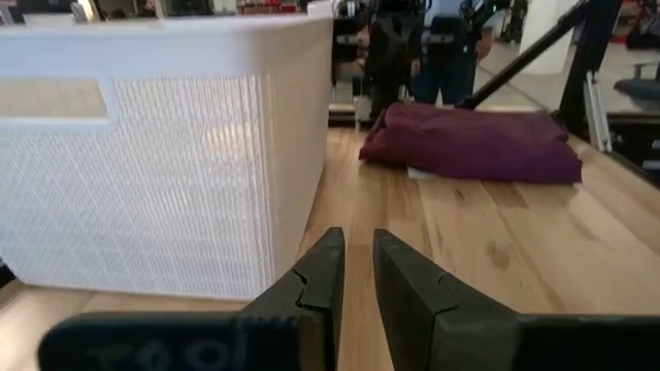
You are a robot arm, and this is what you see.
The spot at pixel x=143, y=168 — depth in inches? Approximately 9 inches.
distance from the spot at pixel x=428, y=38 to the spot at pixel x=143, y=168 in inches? Approximately 17 inches.
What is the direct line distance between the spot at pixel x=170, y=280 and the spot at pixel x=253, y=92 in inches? Approximately 8 inches.
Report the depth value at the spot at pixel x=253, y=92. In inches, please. Approximately 8 inches.
